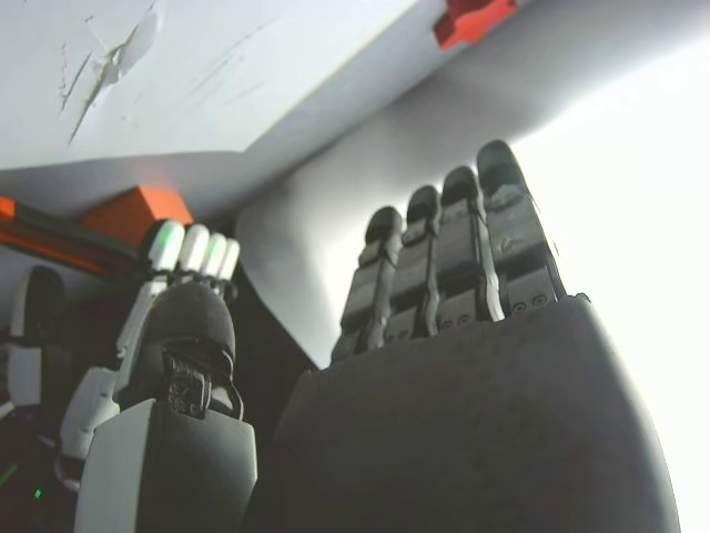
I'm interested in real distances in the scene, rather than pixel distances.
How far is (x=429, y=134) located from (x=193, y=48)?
0.28m

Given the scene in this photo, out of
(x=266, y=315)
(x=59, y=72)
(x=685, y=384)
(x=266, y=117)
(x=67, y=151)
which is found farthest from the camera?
(x=266, y=315)

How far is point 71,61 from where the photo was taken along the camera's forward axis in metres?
0.14

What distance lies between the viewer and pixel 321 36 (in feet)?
0.68

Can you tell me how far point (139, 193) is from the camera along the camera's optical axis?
299 millimetres

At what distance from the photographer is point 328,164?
46.5 centimetres

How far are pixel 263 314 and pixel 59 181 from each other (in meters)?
0.36

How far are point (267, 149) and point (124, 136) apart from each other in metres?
0.16

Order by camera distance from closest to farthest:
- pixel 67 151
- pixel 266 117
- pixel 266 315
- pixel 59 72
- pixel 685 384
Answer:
pixel 59 72, pixel 67 151, pixel 266 117, pixel 685 384, pixel 266 315

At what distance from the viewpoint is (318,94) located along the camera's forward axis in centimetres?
29.0

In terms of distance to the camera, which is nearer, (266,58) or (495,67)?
(266,58)

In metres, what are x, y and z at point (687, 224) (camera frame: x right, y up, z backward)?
(0.287, 0.055, -0.336)

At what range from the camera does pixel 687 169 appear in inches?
12.61

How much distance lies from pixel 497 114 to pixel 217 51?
28.0 cm

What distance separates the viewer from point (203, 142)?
0.27 metres

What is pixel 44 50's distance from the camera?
0.13 m

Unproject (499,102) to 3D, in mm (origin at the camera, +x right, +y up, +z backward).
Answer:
(119, 180, -363)

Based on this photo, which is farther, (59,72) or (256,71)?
(256,71)

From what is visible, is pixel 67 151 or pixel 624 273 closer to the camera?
pixel 67 151

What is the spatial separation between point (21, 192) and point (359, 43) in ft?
0.75

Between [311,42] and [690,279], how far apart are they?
1.293 ft

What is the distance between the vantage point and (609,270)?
38.2 centimetres

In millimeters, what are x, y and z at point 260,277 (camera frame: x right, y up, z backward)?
(-185, 10, -564)
